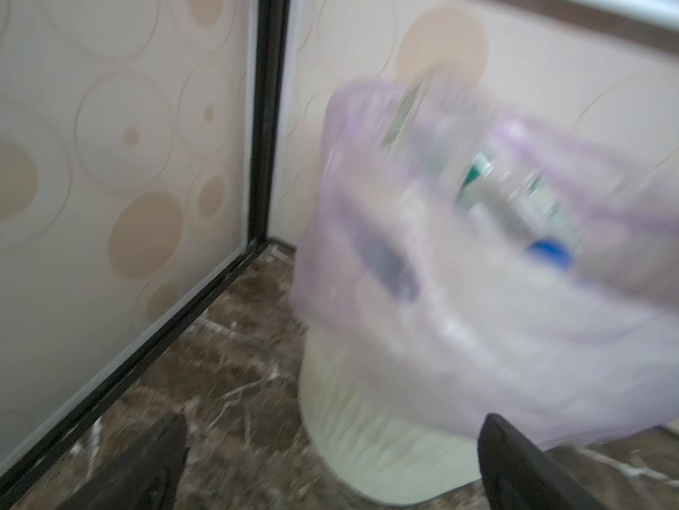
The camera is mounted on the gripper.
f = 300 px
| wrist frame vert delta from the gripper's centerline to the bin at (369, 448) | 13.9 cm down. |
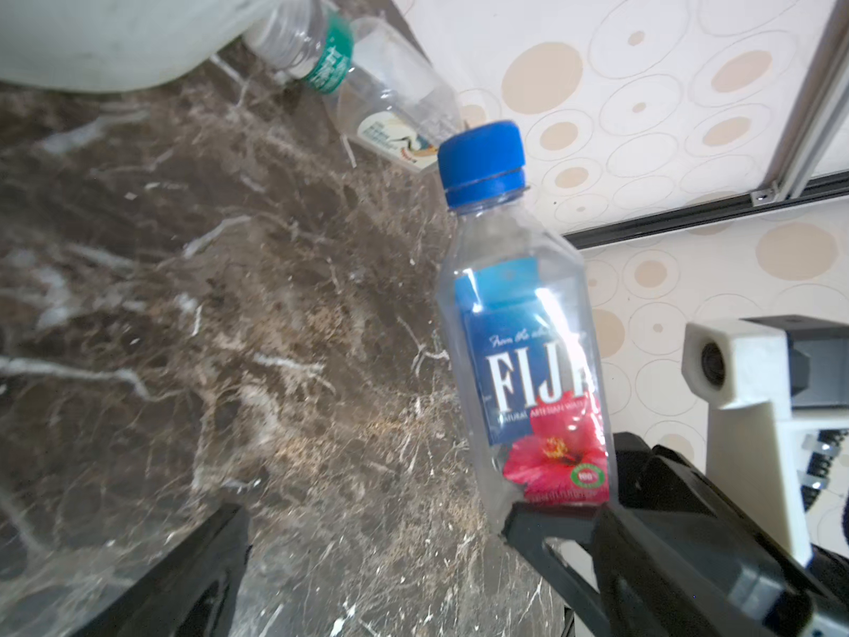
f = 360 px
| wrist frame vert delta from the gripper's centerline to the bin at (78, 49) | 10.8 cm up. |
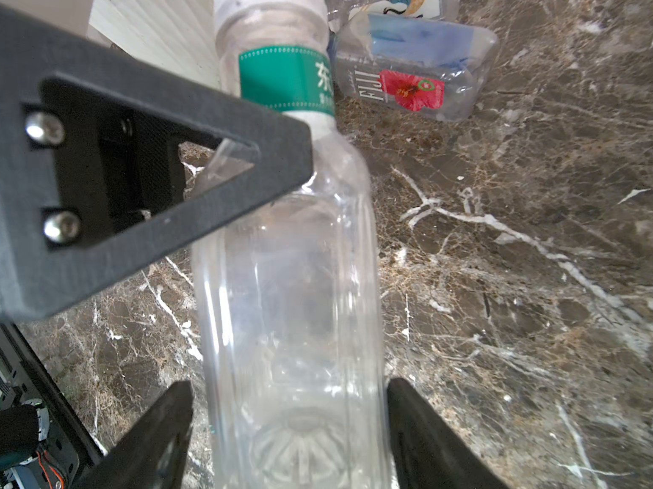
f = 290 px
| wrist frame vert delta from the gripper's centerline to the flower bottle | 8.5 cm up. |
